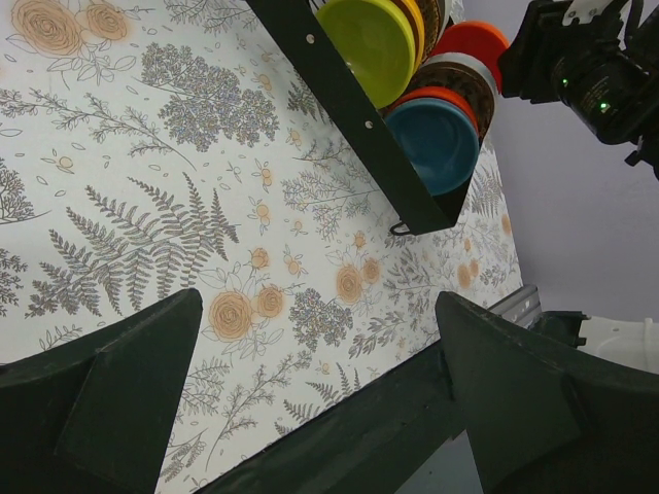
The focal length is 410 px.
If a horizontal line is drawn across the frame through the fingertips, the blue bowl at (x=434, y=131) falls above it.
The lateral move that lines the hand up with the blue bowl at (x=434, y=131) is 12.6cm right.
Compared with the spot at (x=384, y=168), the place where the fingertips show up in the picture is lower.
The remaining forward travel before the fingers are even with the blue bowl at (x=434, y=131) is 31.1cm.
